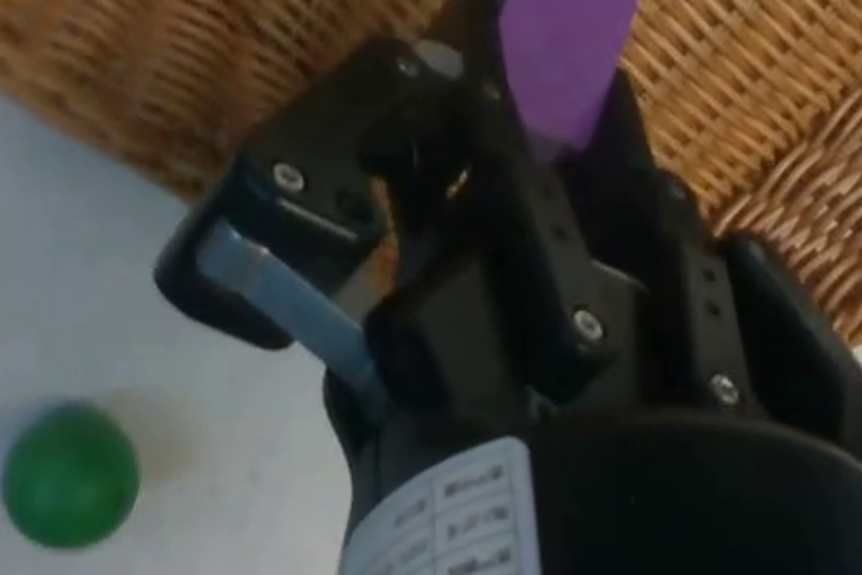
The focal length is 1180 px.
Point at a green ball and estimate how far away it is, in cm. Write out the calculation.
Position in the image: (72, 474)
Opposite edges: (20, 531), (121, 429)
Size in the image = √((121 − 20)² + (531 − 429)²) = 144 px
Actual size ≈ 4.5 cm
Depth = focal length × actual size ÷ size in the image = 1180 × 4.5 ÷ 144 = 36.9 cm
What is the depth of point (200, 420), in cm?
41.7
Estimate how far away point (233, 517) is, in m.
0.446
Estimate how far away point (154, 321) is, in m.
0.390
